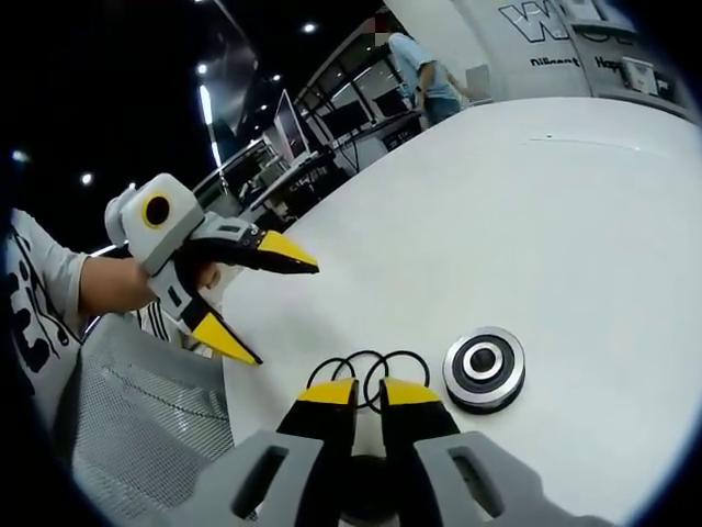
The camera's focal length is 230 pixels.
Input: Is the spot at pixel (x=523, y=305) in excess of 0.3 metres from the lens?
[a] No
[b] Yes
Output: a
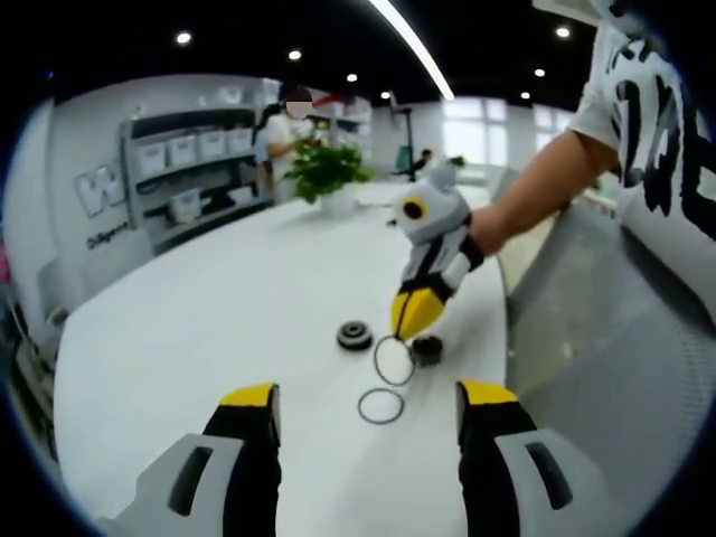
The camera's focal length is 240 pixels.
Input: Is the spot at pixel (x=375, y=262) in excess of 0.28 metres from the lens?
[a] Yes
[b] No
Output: a
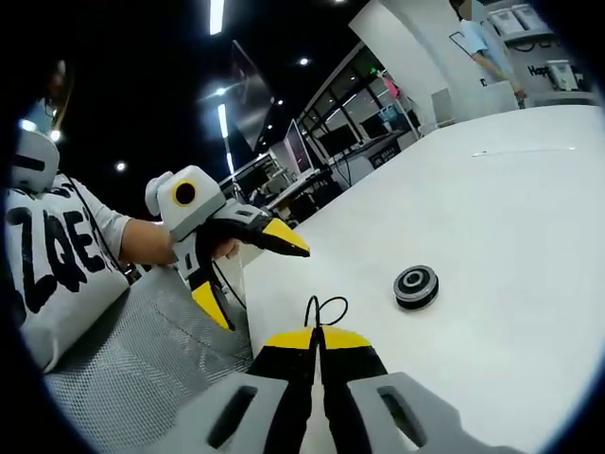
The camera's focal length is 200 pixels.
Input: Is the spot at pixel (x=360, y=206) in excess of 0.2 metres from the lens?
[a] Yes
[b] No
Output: a
